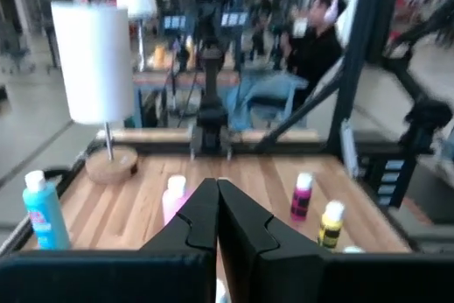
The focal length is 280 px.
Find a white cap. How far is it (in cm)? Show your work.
Location: (35, 179)
Edges: (32, 171), (37, 191)
Span in the image = sqrt((37 - 32)^2 + (191 - 171)^2) = 21 px
Actual span: about 3.5 cm
Distance = focal length * actual span / span in the image = 280 * 3.5 / 21 = 46.7 cm
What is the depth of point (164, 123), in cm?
275.5
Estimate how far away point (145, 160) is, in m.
0.828
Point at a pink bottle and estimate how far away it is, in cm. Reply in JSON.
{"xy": [303, 188], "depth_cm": 54.8}
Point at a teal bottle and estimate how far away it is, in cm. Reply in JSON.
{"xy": [40, 199], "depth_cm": 45.8}
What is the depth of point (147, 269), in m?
0.035
